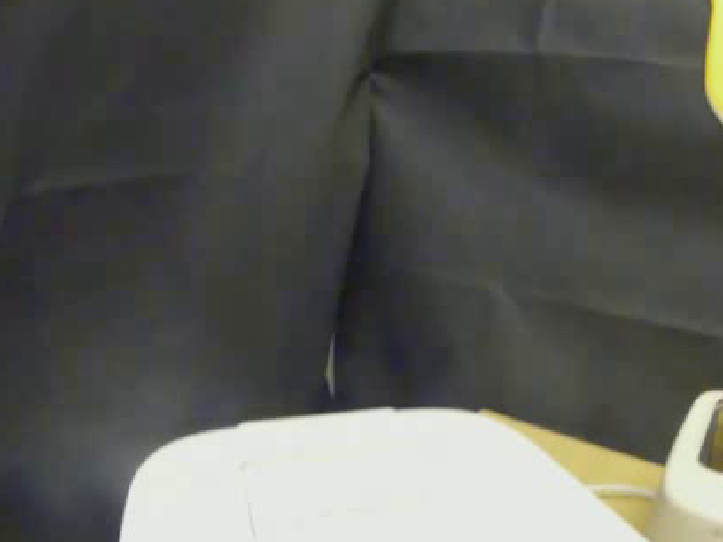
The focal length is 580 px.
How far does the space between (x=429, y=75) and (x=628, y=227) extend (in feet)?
1.178

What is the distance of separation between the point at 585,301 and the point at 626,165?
188 mm

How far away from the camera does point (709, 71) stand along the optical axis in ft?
1.566

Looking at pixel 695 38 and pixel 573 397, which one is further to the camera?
pixel 573 397

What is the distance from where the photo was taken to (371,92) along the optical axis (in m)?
0.767

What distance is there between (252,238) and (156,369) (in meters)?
0.208

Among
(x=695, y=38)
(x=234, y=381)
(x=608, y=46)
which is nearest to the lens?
(x=695, y=38)

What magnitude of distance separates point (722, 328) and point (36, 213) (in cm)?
72.8

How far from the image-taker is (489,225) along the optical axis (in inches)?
27.05

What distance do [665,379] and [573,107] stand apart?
0.386m

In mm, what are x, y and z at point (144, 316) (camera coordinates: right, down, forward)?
(-244, 49, 598)

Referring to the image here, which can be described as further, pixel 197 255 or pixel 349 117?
pixel 349 117

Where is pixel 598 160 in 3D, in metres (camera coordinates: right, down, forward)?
(0.261, -0.151, 0.595)

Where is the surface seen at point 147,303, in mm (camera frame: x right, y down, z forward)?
(-240, 34, 599)

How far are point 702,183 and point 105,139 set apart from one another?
62.6 centimetres

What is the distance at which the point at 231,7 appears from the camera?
1.936 ft

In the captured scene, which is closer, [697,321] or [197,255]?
[697,321]

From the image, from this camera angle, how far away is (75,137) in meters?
0.508

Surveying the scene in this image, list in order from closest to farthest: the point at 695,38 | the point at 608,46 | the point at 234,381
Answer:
the point at 695,38
the point at 608,46
the point at 234,381

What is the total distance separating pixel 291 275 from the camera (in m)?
0.732

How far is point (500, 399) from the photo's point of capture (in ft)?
2.319

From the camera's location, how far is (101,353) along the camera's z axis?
0.565 meters

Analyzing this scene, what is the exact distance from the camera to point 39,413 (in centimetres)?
51.5
